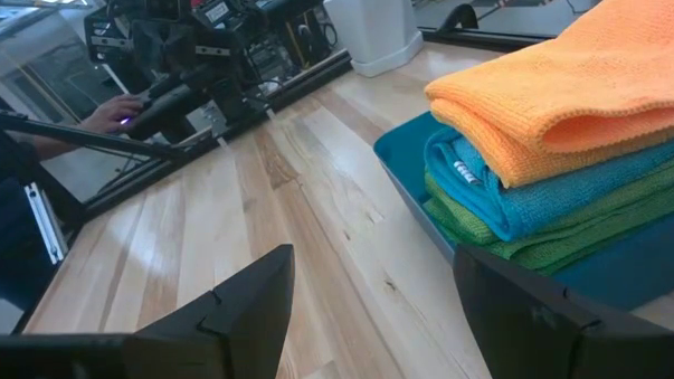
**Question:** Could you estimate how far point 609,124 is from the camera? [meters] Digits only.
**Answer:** 0.149

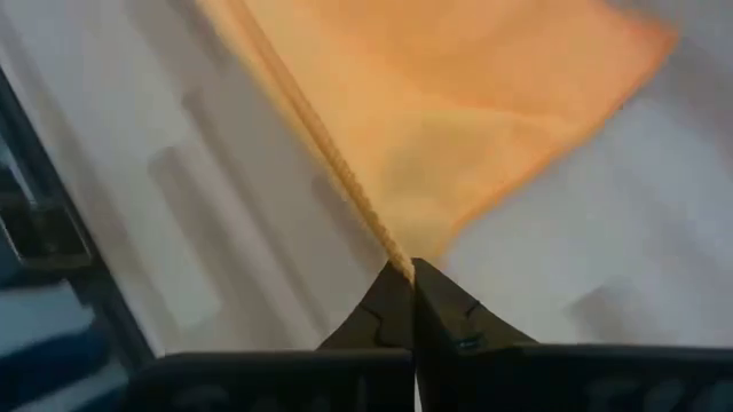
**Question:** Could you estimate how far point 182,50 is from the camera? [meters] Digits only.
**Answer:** 0.249

